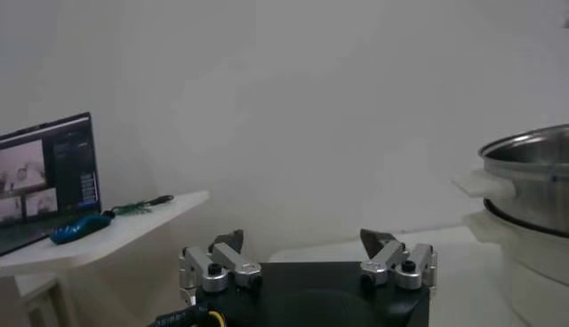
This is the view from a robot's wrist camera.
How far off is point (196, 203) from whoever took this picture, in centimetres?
about 65 centimetres
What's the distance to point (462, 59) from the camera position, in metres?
about 0.64 metres
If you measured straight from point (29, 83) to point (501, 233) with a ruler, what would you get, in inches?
about 50 inches
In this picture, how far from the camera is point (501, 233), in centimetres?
about 33 centimetres
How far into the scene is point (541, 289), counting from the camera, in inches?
about 12 inches
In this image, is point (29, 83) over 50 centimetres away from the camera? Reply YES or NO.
YES
